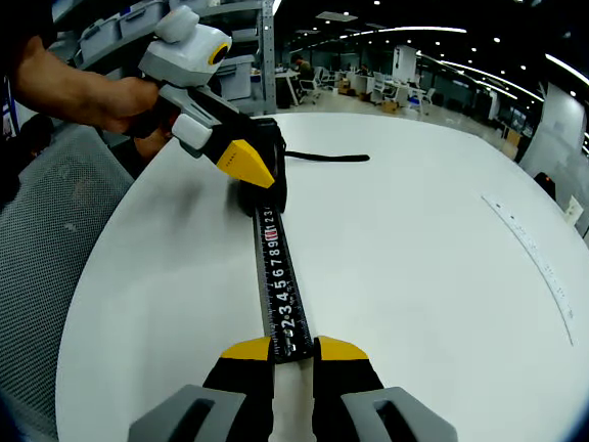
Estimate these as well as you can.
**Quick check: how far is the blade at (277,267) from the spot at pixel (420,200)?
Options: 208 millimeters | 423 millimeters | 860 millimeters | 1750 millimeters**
208 millimeters

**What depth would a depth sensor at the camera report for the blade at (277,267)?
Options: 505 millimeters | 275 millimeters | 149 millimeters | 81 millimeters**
149 millimeters

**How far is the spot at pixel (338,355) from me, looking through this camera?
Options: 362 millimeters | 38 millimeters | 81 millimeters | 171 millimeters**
81 millimeters

